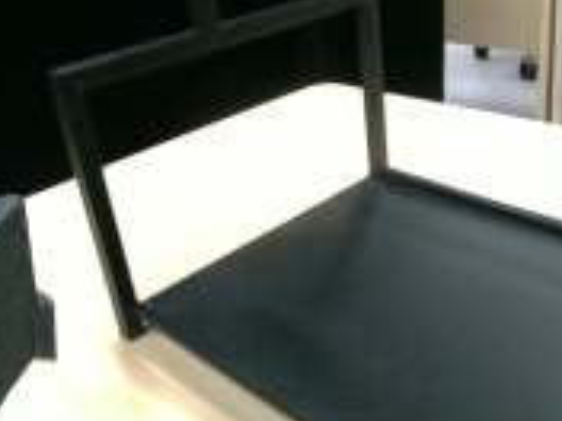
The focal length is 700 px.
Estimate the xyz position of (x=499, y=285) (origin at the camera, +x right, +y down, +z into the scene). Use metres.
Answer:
(0.105, 0.036, 0.333)

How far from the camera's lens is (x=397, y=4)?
1.371 m

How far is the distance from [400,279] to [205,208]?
6.76 inches

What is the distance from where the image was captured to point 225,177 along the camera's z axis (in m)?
0.516

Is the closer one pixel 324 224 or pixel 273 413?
pixel 273 413

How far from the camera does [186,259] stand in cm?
41.6

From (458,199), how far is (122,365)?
21.0 centimetres

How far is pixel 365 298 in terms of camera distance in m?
0.338

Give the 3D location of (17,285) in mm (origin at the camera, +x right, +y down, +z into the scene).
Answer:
(-33, 9, 88)

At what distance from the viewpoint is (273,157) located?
53.6 centimetres

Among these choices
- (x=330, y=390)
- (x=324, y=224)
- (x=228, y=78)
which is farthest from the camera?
(x=228, y=78)

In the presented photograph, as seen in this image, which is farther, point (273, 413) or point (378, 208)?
point (378, 208)

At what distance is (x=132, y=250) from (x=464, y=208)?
7.97 inches

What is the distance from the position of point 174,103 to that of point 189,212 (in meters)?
1.103

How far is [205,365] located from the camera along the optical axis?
1.072 feet

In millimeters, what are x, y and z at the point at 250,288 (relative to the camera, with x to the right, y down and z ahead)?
(-15, 39, 355)

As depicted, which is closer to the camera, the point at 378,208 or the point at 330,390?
the point at 330,390

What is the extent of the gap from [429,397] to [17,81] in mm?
1198

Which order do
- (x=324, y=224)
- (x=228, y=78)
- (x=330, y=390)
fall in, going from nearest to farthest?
1. (x=330, y=390)
2. (x=324, y=224)
3. (x=228, y=78)

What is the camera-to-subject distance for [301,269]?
14.43 inches

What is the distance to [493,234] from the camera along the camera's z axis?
1.229 feet

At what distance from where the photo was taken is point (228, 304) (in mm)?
347

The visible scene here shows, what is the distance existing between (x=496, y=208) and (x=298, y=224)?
114mm
